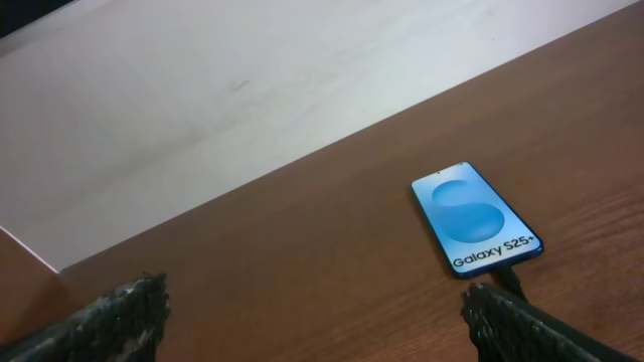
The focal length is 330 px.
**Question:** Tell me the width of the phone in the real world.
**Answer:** About 7.4 centimeters.

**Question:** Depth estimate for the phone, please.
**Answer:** About 29.2 centimeters.

